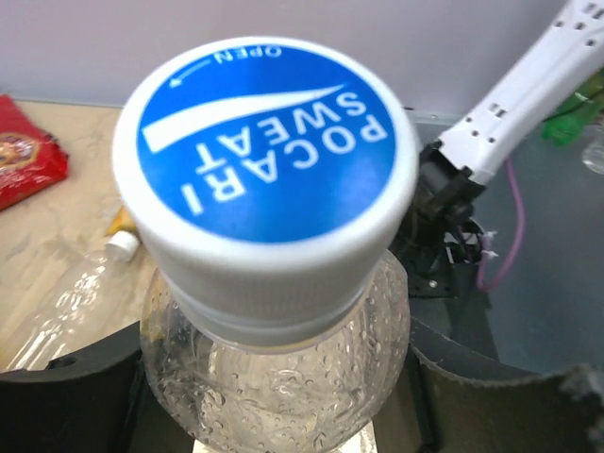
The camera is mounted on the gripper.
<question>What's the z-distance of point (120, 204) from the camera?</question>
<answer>51.2 centimeters</answer>
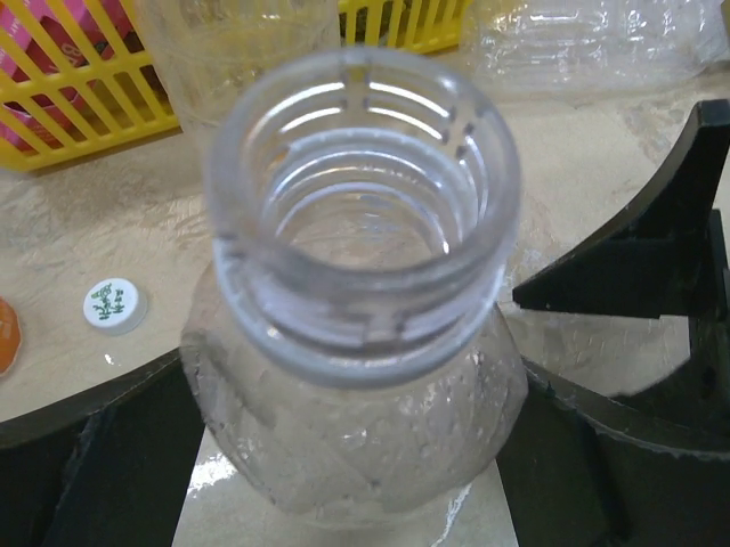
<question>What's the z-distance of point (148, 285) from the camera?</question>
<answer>25.6 centimeters</answer>
